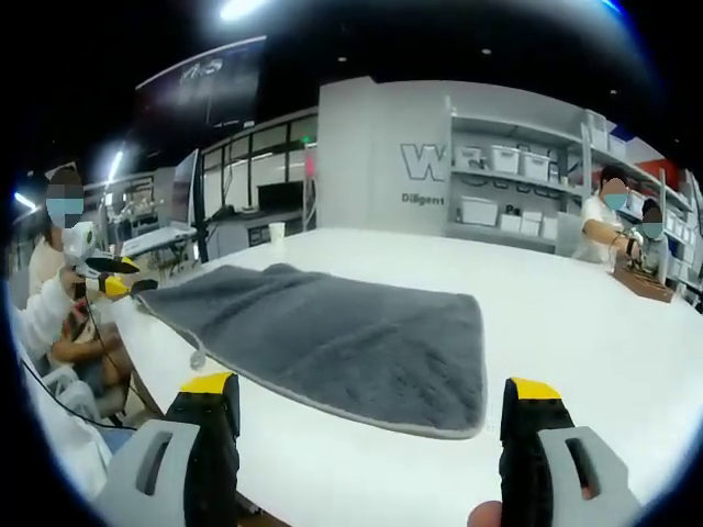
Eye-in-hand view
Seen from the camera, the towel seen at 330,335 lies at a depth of 0.33 m.
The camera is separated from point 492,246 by 1.00 m.
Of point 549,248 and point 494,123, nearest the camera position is point 494,123.
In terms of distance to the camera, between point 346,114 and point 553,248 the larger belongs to point 346,114.
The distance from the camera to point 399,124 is 2.45 m.
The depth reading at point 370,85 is 2.26 m.
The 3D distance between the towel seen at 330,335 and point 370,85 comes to 3.19 m.
